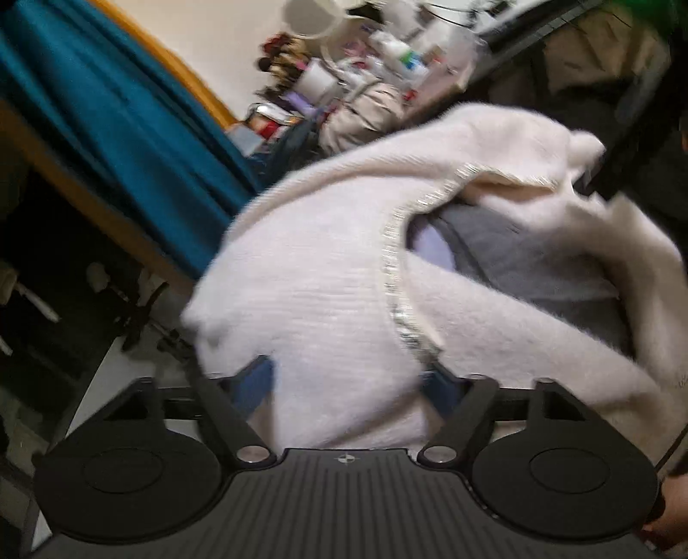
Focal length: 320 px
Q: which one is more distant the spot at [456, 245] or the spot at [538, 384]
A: spot at [456, 245]
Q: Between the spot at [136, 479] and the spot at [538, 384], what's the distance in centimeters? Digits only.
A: 11.0
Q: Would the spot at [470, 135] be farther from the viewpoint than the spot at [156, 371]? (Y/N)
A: N
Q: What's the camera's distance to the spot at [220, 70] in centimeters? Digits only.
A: 85.3
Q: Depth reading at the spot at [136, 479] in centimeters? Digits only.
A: 4.5
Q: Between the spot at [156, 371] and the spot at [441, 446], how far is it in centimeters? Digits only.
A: 175.8
